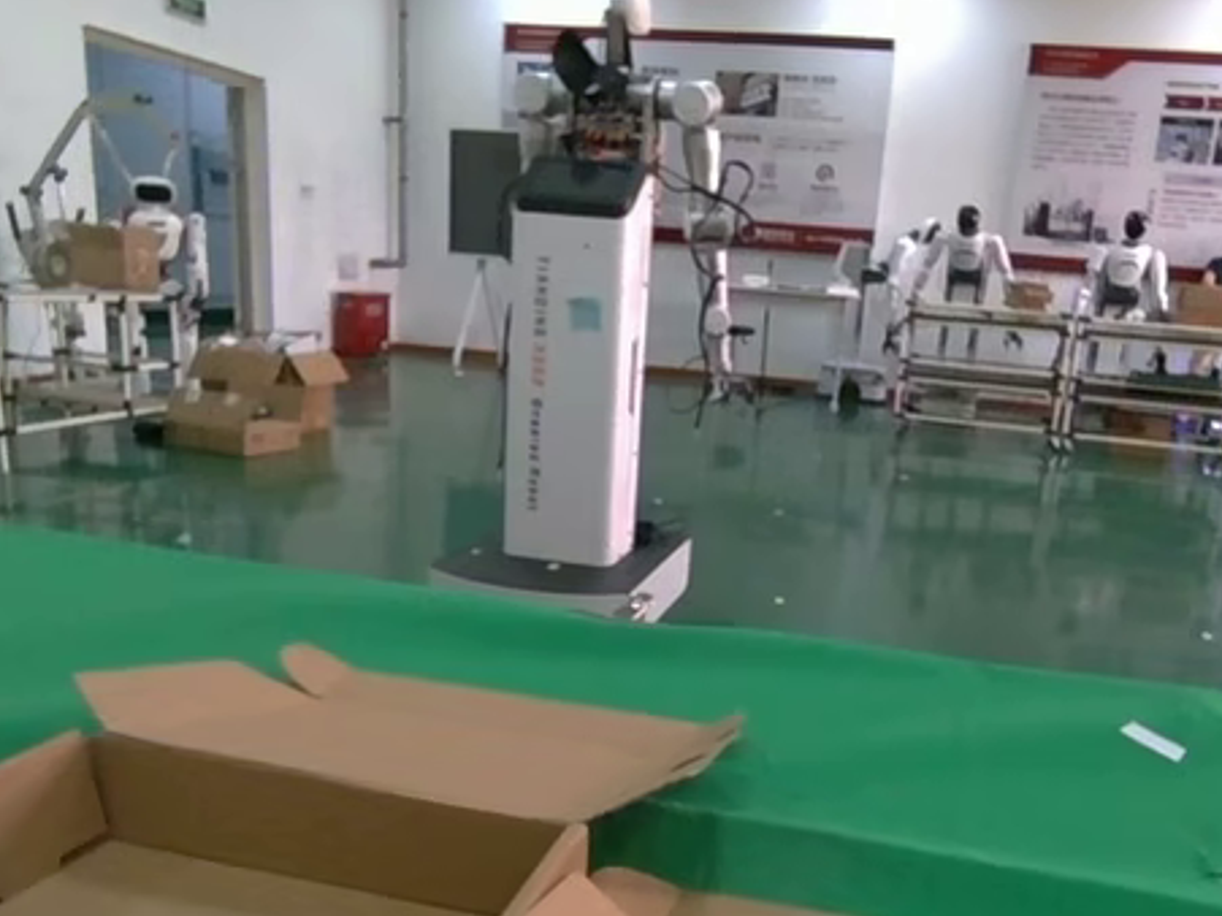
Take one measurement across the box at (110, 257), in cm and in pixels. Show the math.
Actual span ≈ 49.8 cm
Opposite edges: (43, 253), (159, 261)
Span in pixels = sqrt((159 - 43)^2 + (261 - 253)^2) = 116 px
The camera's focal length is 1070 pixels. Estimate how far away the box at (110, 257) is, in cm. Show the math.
Distance = focal length * actual span / span in pixels = 1070 * 49.8 / 116 = 459.4 cm
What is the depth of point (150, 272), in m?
4.747
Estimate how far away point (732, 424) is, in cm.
586.9
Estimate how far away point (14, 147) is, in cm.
481.4
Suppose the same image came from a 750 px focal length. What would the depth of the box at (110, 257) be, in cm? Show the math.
Distance = focal length * actual span / span in pixels = 750 * 49.8 / 116 = 322.0 cm
